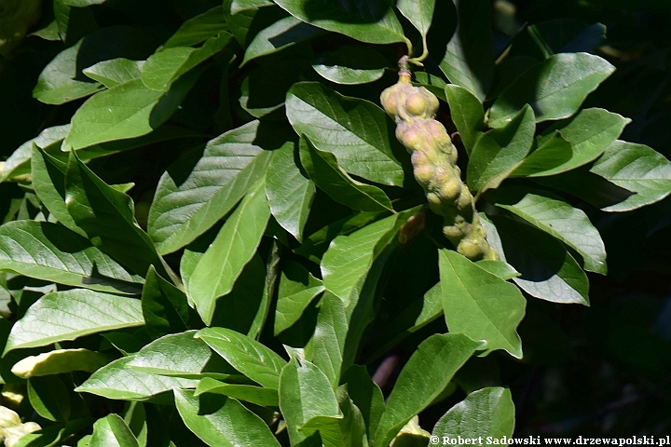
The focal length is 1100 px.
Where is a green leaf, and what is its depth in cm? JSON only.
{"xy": [229, 252], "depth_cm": 62.1}
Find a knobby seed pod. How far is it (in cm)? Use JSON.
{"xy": [436, 165], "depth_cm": 59.0}
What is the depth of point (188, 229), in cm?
65.5
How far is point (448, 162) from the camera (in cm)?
59.8
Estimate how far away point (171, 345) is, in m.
0.62
